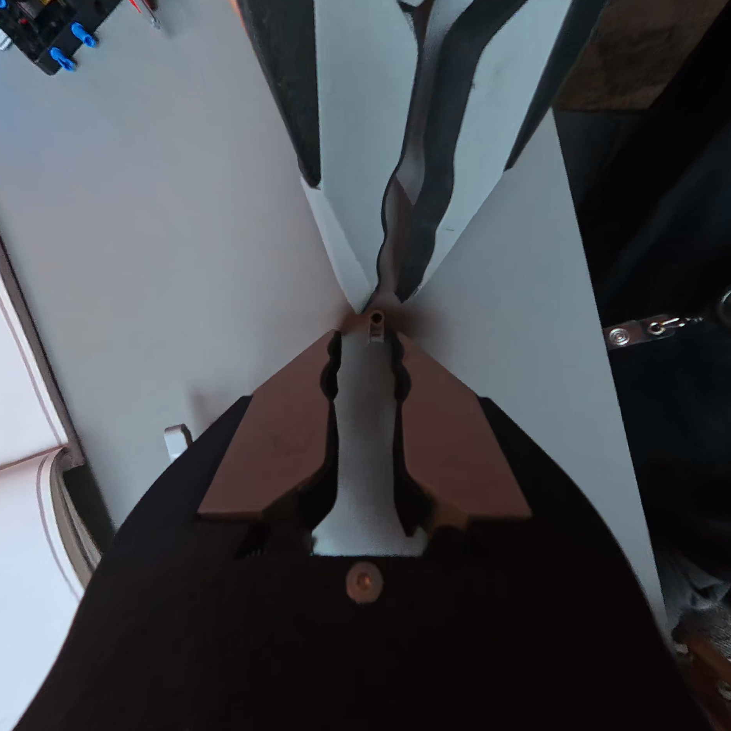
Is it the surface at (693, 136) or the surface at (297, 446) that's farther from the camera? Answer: The surface at (693, 136).
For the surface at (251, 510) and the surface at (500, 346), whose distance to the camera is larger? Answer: The surface at (500, 346).
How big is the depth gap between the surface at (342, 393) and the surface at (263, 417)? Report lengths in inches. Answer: 2.7 in.
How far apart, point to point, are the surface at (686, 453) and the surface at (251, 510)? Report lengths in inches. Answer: 9.1 in.
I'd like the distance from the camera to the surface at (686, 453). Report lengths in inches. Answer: 6.8 in.
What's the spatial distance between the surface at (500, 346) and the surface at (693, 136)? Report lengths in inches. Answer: 6.3 in.
